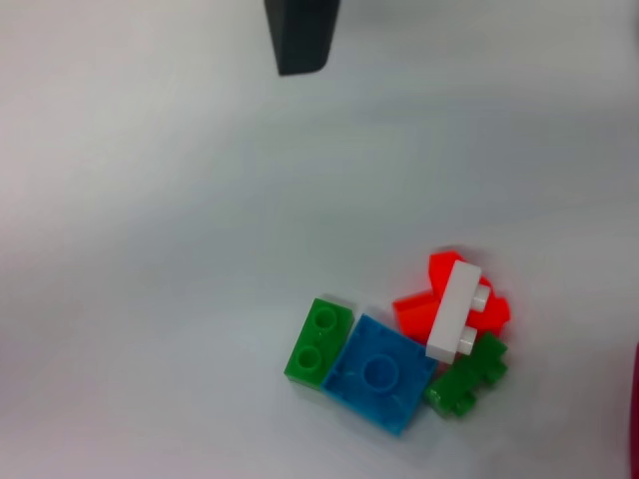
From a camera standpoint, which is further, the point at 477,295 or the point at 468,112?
the point at 468,112

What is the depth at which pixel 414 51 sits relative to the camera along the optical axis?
0.280 m

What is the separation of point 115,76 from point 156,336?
0.455ft

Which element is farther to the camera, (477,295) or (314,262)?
(314,262)

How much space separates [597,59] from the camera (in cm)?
26.4

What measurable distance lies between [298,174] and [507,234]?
0.090 metres

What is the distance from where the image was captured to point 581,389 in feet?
0.680

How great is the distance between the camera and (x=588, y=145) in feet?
0.811

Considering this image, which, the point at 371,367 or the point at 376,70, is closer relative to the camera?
the point at 371,367

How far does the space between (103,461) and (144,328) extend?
5.0 cm

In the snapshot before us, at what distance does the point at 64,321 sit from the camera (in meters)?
0.245

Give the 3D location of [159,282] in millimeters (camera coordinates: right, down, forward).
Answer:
(-68, 16, 247)

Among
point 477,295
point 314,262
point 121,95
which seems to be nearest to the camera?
point 477,295

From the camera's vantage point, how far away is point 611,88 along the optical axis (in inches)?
10.12

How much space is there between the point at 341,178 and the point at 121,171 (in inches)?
3.95

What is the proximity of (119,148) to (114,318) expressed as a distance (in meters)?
0.083

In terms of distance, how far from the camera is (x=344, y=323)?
219 mm

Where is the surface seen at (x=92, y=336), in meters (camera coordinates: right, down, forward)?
(-0.092, 0.037, 0.240)

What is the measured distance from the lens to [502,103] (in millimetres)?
262

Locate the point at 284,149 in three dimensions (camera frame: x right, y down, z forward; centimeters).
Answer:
(-1.8, -4.1, 26.7)

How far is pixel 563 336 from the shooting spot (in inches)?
8.49

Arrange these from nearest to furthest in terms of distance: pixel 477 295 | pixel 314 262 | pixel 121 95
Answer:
pixel 477 295
pixel 314 262
pixel 121 95

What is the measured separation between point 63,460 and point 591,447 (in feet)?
0.599
